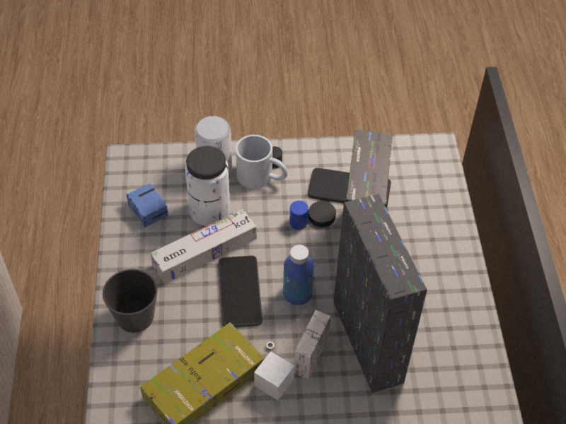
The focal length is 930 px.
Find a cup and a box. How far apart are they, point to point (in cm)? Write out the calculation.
Cup: at (131, 299), depth ≈ 160.1 cm
Box: at (203, 246), depth ≈ 163.8 cm
Difference across the image ≈ 15.1 cm
Depth difference = 163.8 − 160.1 = 3.7 cm
Distance = √(difference across the image² + depth difference²) = √(15.1² + 3.7²) = 15.5 cm
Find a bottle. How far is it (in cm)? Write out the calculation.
Pixel: (298, 276)
Edge pixels: (284, 274), (313, 275)
Apparent span = √((313 − 284)² + (275 − 274)²) = 29 px
True span ≈ 4.8 cm
Distance from the camera = focal length × true span ÷ apparent span = 930 × 4.8 ÷ 29 = 153.9 cm
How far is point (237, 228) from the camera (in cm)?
166.3
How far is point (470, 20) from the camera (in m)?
2.999
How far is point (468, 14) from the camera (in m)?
3.016
